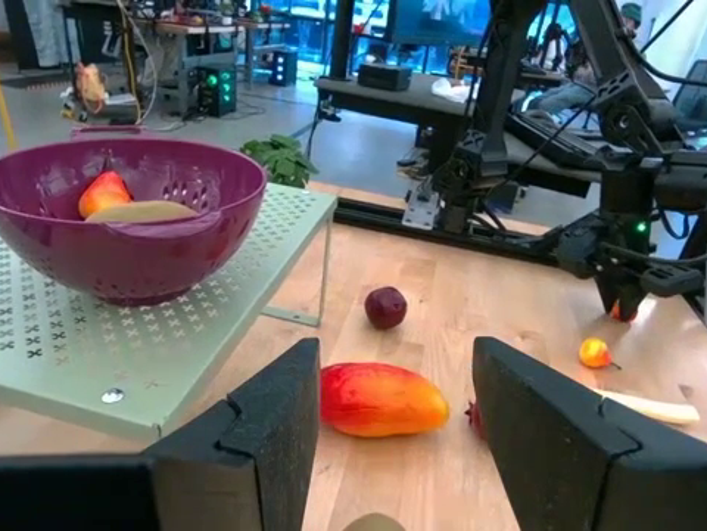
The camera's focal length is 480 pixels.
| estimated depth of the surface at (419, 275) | 664 millimeters |
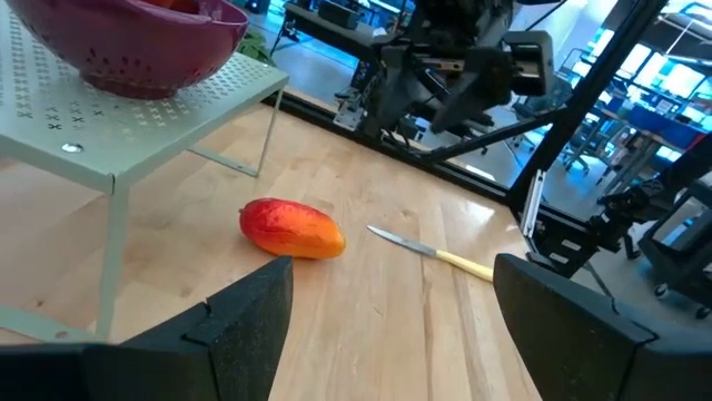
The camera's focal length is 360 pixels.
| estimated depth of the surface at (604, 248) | 831 millimeters |
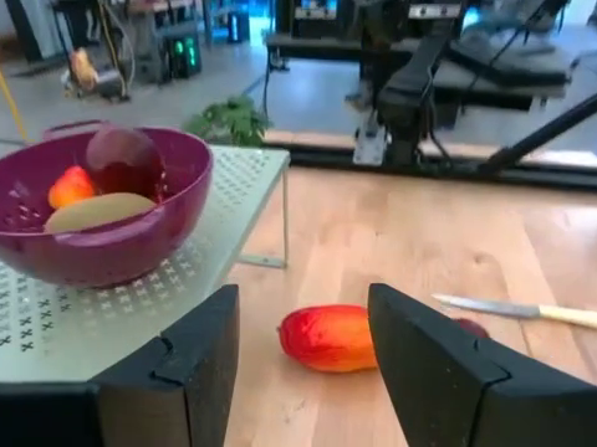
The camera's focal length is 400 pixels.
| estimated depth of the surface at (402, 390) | 87 millimeters |
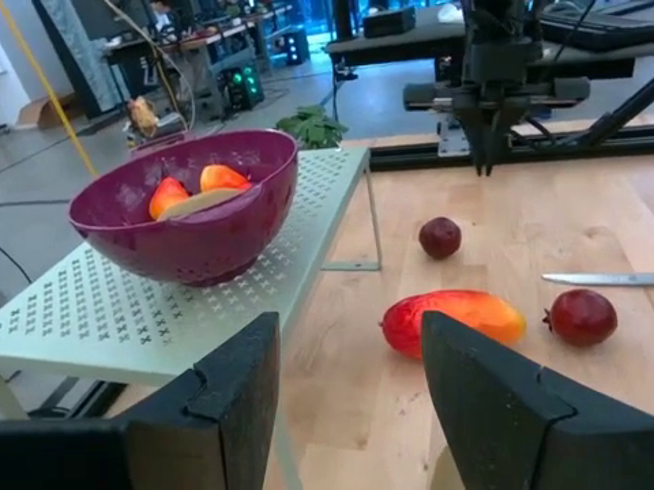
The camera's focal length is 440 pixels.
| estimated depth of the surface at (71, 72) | 4842 millimeters |
